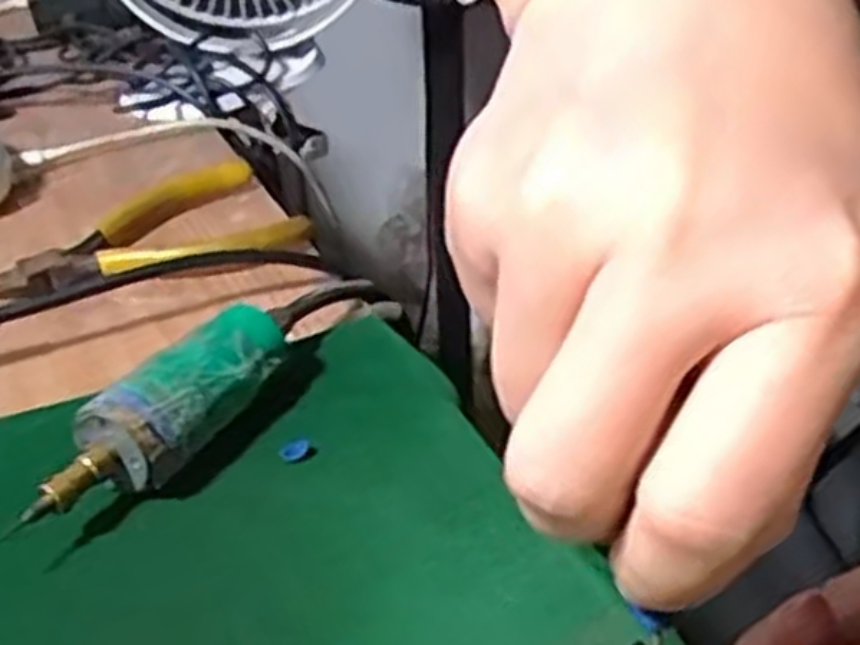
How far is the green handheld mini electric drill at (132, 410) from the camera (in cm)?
29.6
